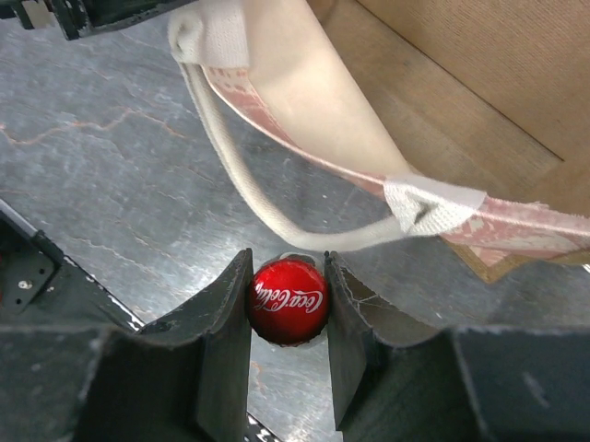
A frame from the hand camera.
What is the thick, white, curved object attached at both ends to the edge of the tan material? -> It is a rope handle of a bag.
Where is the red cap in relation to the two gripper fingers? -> The red cap is between the two gripper fingers.
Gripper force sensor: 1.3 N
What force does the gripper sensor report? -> 1.3 N
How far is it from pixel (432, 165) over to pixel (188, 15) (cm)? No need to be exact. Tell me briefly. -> It's about 27 cm.
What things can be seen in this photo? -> A bottle with a red cap, black gripper fingers, a bag with a white rope handle, and a grey speckled surface.
